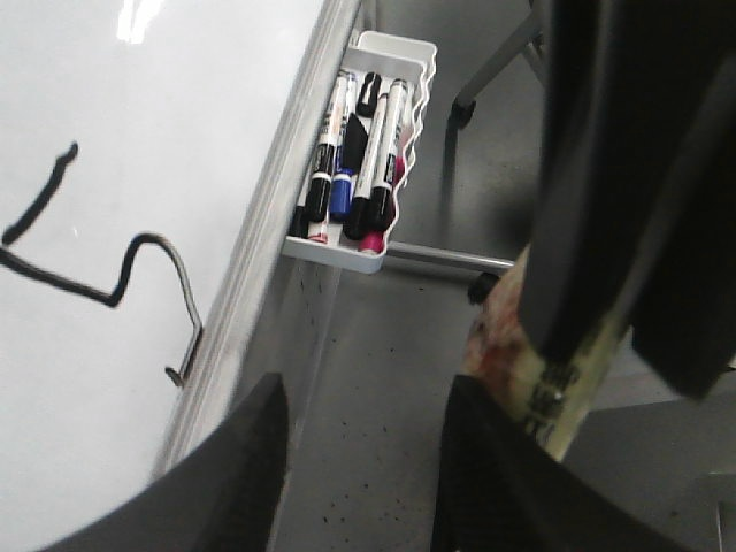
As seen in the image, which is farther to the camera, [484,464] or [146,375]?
[146,375]

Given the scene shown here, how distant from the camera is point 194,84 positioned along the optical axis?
23.3 cm

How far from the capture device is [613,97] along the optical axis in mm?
67

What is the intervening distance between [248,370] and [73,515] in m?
0.074

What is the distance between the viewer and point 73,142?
18.8 centimetres

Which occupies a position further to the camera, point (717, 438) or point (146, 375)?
point (717, 438)

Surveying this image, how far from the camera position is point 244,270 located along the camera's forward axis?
228 mm

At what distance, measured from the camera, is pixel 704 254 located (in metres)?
0.087

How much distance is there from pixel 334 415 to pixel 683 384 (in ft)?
3.287

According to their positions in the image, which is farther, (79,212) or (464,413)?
(79,212)

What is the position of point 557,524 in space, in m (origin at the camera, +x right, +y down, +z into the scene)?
(0.022, 0.032, 0.067)

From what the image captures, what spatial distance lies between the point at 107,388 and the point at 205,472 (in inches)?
4.66

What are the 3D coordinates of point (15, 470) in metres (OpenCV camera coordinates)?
(-0.095, 0.059, 0.154)

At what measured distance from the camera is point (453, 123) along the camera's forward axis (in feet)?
4.620

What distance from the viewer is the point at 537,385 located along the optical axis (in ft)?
0.360

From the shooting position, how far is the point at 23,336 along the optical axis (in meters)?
0.163

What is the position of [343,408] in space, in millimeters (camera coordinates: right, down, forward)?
(-48, 289, 1056)

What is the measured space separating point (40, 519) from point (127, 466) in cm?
2.6

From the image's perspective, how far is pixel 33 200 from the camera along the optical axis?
17.5cm

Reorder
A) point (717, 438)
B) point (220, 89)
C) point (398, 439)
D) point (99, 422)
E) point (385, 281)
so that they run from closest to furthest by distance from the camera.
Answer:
point (99, 422)
point (220, 89)
point (717, 438)
point (398, 439)
point (385, 281)

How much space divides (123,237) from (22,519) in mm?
88

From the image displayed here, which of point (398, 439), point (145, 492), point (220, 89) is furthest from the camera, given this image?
point (398, 439)

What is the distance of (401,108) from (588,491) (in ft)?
1.407
